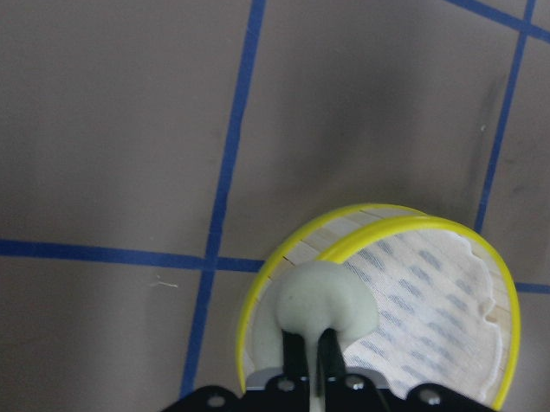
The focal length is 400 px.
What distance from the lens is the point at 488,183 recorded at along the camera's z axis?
1.210ft

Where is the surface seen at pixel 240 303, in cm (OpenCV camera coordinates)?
(-2.6, 7.3, 30.2)

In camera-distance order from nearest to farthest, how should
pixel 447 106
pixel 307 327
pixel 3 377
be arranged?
1. pixel 307 327
2. pixel 3 377
3. pixel 447 106

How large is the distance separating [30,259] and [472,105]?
14.21 inches

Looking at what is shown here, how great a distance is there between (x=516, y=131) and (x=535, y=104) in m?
0.033

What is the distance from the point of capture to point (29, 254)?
25.0 centimetres

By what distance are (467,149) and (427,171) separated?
0.152 ft

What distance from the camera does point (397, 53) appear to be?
0.316 meters

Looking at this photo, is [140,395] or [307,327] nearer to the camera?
[307,327]

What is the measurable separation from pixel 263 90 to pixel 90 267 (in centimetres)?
16.7

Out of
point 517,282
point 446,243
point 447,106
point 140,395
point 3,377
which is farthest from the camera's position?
point 517,282

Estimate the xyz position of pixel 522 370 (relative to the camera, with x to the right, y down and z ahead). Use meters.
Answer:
(0.266, 0.176, 0.425)

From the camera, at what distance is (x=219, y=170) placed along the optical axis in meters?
0.282

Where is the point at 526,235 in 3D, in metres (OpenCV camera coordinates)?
(0.250, 0.030, 0.396)

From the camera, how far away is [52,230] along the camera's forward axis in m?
0.252

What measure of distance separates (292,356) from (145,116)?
0.190 m

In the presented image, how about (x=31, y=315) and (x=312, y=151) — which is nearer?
(x=31, y=315)

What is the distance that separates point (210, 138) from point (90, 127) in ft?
0.246

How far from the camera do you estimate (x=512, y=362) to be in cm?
32.2

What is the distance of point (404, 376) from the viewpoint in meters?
0.325

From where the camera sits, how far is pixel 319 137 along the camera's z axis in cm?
30.4

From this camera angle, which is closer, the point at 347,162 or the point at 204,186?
the point at 204,186

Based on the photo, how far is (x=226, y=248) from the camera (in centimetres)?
29.2
